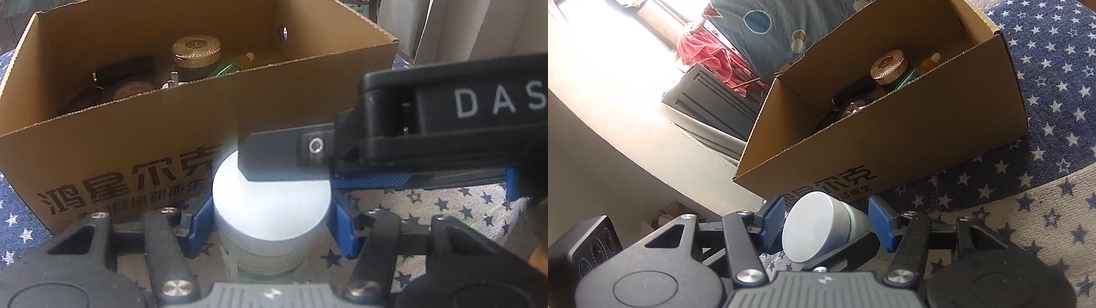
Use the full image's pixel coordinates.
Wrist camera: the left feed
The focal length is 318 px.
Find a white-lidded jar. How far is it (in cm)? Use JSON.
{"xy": [271, 213], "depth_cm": 11.5}
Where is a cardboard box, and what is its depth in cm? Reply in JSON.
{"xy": [133, 139], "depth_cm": 18.0}
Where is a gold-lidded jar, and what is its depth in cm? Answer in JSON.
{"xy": [197, 52], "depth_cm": 32.8}
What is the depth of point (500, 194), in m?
0.264
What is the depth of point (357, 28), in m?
0.279
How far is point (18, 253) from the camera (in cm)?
18.4
